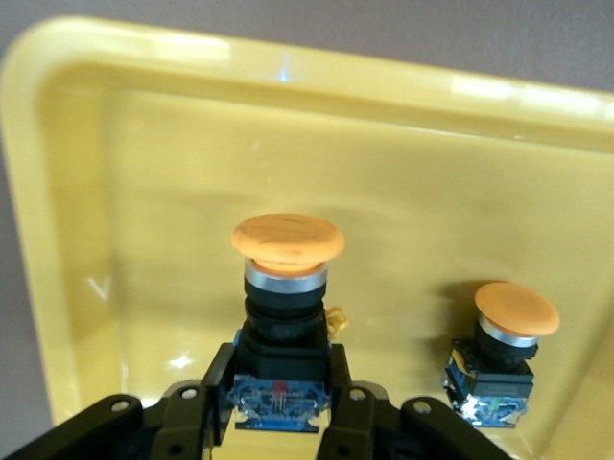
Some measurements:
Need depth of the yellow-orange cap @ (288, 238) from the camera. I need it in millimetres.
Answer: 120
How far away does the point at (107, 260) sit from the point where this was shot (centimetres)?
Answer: 18.9
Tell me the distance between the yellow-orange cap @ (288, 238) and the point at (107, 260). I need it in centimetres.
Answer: 11.9
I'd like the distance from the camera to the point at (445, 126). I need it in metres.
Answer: 0.166
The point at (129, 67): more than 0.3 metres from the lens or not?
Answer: no
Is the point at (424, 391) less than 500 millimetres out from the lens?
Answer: yes
